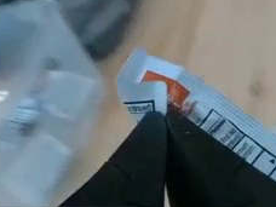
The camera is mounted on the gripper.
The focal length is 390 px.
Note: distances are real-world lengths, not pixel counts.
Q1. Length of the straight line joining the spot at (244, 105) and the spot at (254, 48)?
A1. 4.6 centimeters.

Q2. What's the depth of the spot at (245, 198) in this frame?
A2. 6.3 centimeters.

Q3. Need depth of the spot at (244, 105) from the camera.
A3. 24.2 centimeters.

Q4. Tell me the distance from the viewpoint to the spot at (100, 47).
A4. 32.9 centimeters.

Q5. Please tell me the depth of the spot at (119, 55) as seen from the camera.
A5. 32.9 centimeters.

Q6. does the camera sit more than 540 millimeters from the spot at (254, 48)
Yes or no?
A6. No.

